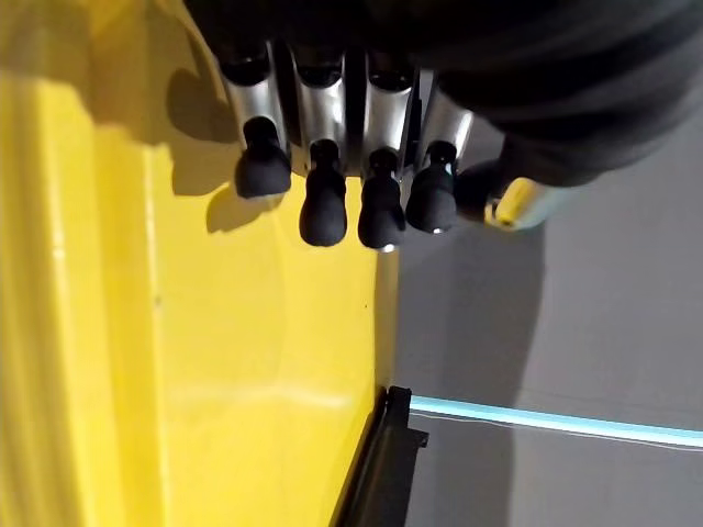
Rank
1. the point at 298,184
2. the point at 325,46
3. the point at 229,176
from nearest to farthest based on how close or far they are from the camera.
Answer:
the point at 325,46, the point at 229,176, the point at 298,184

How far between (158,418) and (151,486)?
0.063ft

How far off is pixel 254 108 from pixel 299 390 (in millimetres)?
136

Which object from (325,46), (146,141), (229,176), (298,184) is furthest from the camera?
(298,184)

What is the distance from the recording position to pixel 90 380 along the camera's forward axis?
0.271 feet

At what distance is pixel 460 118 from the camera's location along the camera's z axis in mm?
90

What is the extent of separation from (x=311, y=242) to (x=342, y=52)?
0.156 feet

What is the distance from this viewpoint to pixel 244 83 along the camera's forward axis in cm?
8.2

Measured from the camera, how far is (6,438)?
0.248 feet

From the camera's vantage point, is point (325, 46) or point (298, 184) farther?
point (298, 184)

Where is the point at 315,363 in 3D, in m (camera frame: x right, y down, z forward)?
(-0.024, 0.046, 0.194)

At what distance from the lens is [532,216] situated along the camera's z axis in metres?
0.092

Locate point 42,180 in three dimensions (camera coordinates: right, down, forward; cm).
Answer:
(-6.5, -2.1, 7.1)

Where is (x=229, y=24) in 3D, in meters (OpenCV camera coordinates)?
(-0.026, -0.051, 0.069)

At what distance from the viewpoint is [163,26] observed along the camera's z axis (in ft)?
0.294

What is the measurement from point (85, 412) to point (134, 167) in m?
0.061

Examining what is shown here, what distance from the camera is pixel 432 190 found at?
0.316 ft

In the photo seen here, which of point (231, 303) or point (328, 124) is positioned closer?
point (328, 124)

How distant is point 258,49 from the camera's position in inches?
3.00

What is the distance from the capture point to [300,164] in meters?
0.117

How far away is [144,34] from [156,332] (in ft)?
0.251

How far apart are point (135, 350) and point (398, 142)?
9.1 cm

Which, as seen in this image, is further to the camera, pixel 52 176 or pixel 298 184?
pixel 298 184
